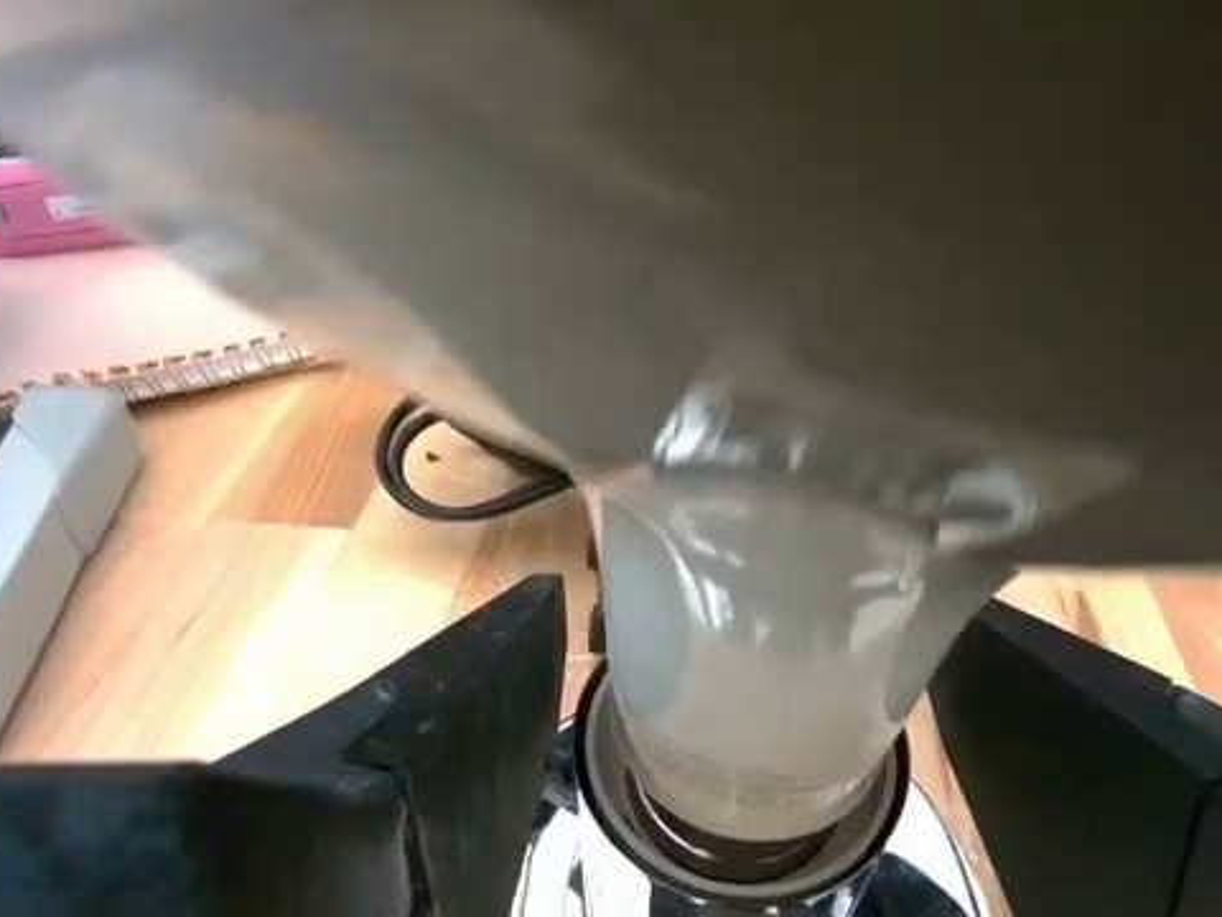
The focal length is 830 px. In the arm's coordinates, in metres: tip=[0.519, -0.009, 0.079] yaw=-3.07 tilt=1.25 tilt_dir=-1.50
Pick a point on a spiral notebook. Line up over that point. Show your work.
Spiral notebook: pixel (103, 317)
Where the gripper would land: (717, 886)
Gap right in the picture ≈ -0.215 m
Gap up in the picture ≈ 0.193 m
Picture right, in the arm's axes = (cos(yaw), sin(yaw)) = (cos(-3.07), sin(-3.07)) = (-0.997, -0.072)
Picture up, in the arm's axes = (-sin(yaw), cos(yaw)) = (0.072, -0.997)
Move = gap right × picture right + gap up × picture up = -0.215 × (-0.997, -0.072) + 0.193 × (0.072, -0.997) = (0.228, -0.177) m
Goal = tip + move = (0.519, -0.009) + (0.228, -0.177) = (0.747, -0.186) m
Length of the move = √(0.228² + (-0.177)²) = 0.289 m
Lined up to begin with (within 0.02 m)? 0.289 ≥ 0.02, so no
